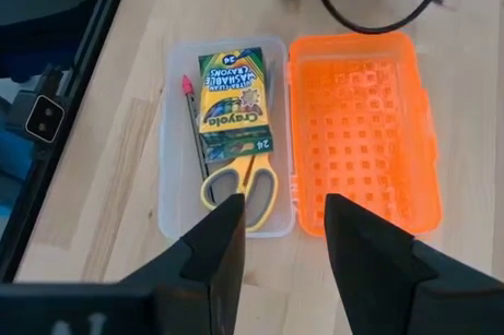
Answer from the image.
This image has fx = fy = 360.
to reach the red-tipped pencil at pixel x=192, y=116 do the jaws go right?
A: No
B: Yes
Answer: A
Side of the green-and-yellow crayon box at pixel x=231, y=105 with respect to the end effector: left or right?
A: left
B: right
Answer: A
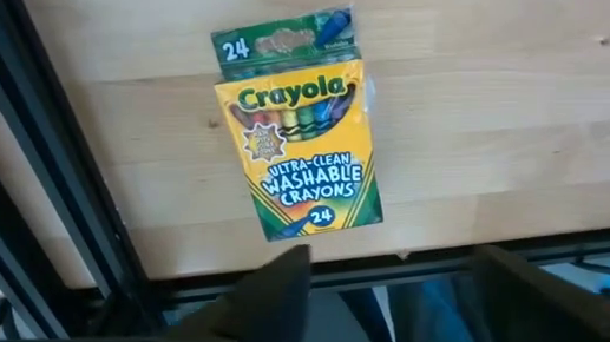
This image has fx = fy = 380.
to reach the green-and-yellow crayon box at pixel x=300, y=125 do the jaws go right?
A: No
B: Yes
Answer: A
